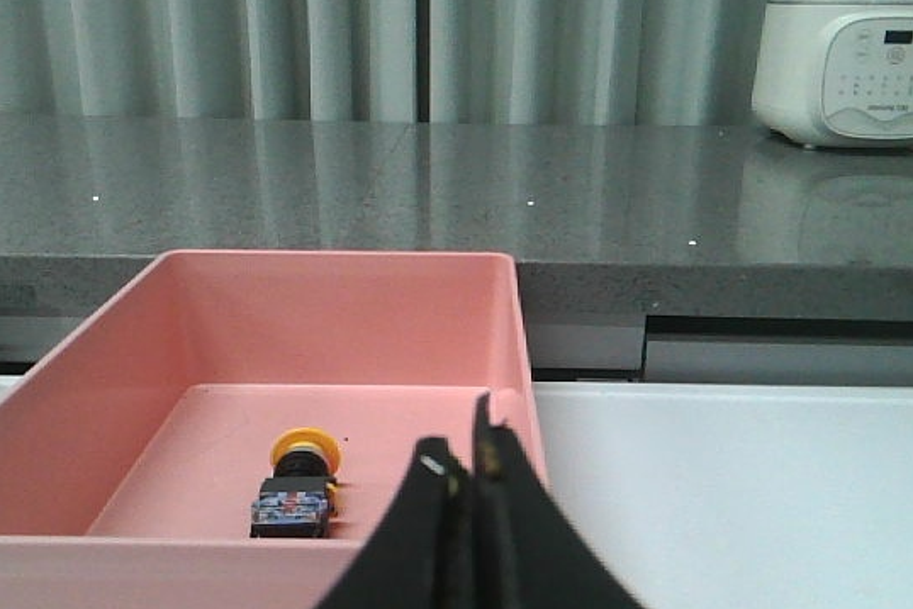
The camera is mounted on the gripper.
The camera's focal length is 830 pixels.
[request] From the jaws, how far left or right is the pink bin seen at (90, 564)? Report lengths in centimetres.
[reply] left: 12.7 cm
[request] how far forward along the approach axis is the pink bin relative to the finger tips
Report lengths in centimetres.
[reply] 13.4 cm
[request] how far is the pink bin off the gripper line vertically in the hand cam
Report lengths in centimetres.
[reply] down: 12.3 cm
